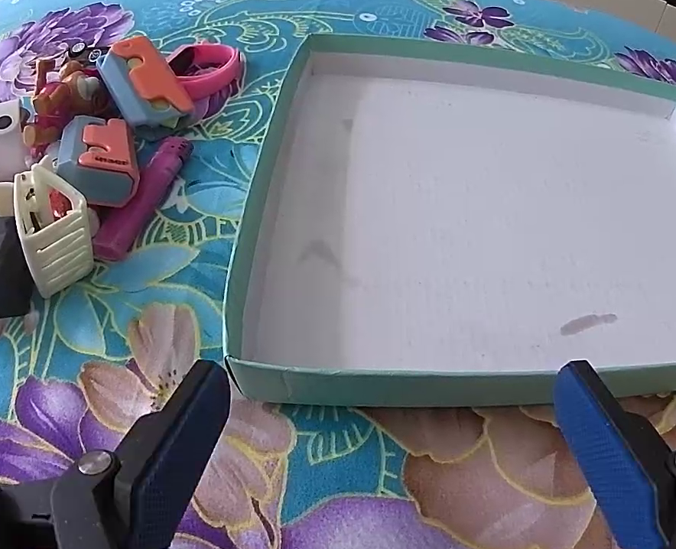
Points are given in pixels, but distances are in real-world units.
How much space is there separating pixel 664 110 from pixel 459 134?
187 millimetres

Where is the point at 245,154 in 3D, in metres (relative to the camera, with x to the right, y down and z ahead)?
(-0.052, -0.064, 0.247)

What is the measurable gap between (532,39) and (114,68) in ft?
1.10

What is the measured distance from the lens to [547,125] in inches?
10.58

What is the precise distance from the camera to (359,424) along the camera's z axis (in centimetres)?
15.9

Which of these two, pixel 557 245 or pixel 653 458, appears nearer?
pixel 653 458

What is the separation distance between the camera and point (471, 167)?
9.45 inches

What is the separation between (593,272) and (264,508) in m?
0.17

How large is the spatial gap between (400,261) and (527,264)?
0.192 ft

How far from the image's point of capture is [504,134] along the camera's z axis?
0.26 metres

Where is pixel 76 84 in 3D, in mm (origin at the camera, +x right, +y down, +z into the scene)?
(-162, -111, 237)

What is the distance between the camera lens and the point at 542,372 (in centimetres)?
13.6

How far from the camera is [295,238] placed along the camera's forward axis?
20.8 cm

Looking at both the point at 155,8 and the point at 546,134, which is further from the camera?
the point at 155,8

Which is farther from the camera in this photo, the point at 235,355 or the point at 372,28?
the point at 372,28

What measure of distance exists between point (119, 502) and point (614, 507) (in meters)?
0.09

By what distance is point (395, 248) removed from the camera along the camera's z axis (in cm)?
20.6

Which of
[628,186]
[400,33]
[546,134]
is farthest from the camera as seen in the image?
[400,33]

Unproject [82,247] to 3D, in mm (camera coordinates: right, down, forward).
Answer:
(-108, -10, 176)

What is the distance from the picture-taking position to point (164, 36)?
0.33 metres

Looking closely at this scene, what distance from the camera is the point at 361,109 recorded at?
0.27 meters

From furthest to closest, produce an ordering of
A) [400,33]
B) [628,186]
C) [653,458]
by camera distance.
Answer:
[400,33] > [628,186] > [653,458]

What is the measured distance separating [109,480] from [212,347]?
105 mm
